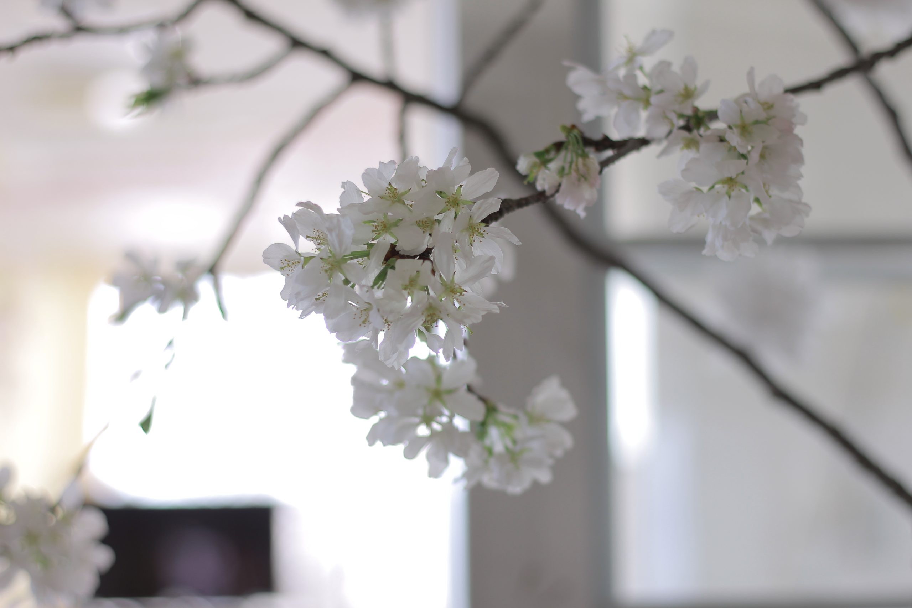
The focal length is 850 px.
Give me the depth of the white blossom cluster at column 410, row 300. Use inches. Return JSON.
Answer:
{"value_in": 14.1}
Let me know the length of the white blossom cluster at column 410, row 300. Use inches. Return JSON.
Answer:
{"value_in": 5.6}
How wide does the hand have to open to take the blurred branch at column 263, row 177, in inches? Return JSON.
Answer:
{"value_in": 0.2}
Give the depth of the blurred branch at column 263, row 177 relative to the camera. Use inches. Return JSON.
Answer:
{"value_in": 20.7}
I'm curious how long the blurred blossom at column 155, row 285 is. Use inches. Return JSON.
Answer:
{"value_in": 2.1}
camera to the blurred blossom at column 155, row 285 distance pls
Use inches. Return JSON.
Answer:
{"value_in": 21.6}
